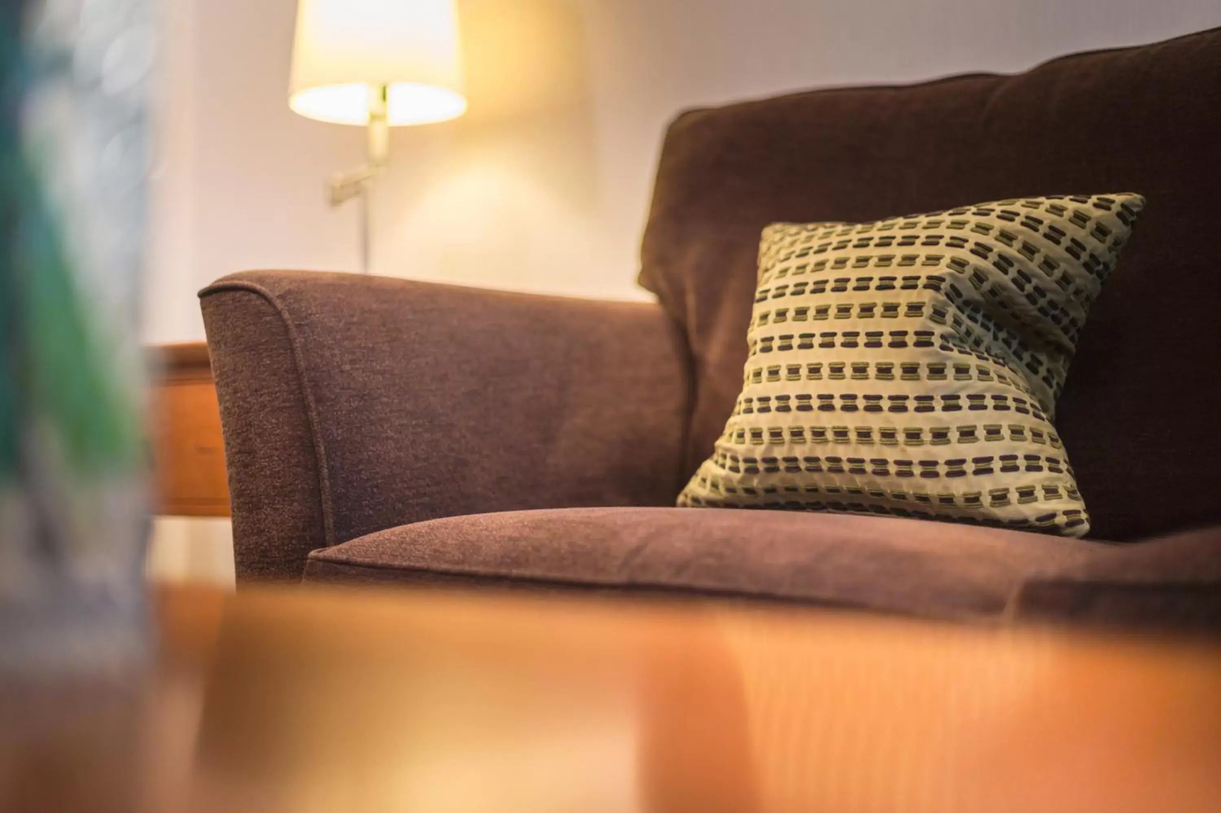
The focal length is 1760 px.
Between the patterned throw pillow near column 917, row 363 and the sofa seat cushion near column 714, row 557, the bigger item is the sofa seat cushion.
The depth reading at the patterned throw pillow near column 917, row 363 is 1.6 m.
